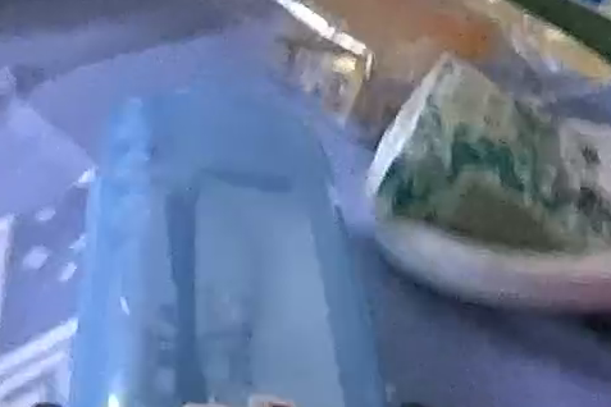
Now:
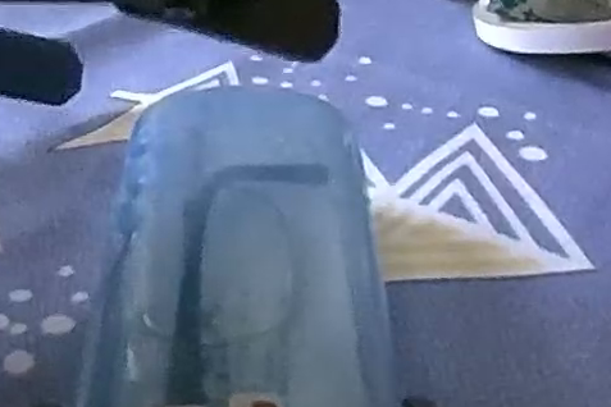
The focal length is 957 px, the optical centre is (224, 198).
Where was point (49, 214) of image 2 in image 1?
out of view
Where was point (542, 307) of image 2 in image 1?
out of view
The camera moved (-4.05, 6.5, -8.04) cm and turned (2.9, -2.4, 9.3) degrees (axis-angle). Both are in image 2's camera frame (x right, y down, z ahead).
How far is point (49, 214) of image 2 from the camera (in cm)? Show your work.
Match in image 1: out of view, so can't triangulate
Estimated depth: about 22.9 cm
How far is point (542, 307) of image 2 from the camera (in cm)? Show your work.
Match in image 1: out of view, so can't triangulate
Estimated depth: about 18.9 cm
